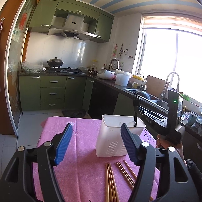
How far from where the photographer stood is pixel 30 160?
5.8cm

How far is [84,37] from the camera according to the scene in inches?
66.08

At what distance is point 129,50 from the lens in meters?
1.590

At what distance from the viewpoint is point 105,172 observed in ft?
0.840

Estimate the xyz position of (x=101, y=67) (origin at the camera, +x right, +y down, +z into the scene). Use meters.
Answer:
(0.011, -0.788, 2.150)

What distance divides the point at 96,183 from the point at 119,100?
100.4 cm

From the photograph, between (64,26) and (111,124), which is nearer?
(111,124)

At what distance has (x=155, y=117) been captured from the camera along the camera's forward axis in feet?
0.719

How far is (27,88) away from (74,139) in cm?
147.0

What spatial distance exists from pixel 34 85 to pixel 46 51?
2.823ft

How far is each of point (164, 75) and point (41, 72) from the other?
1.988 metres

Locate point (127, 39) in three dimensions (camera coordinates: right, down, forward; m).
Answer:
(0.542, -1.224, 1.593)

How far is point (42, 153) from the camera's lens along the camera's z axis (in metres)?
0.064

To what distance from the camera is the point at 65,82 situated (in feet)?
5.313

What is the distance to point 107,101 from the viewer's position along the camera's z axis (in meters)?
1.345

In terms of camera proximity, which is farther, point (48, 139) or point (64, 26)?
point (64, 26)

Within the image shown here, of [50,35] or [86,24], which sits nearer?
[50,35]

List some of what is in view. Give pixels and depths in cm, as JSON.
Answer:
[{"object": "white plastic caddy", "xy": [113, 137], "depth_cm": 27.1}, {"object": "pink-clothed bench", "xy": [81, 170], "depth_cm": 24.5}]
